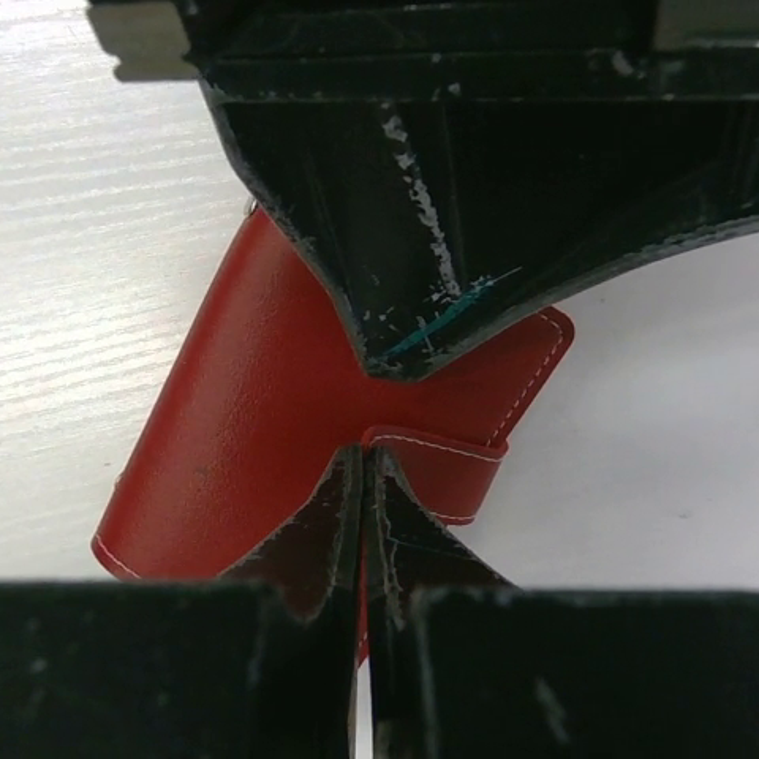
* **the red cover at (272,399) left-right relation to gripper:** Left
* **fingers to the red cover forward along the tool axis:** 1.1 cm
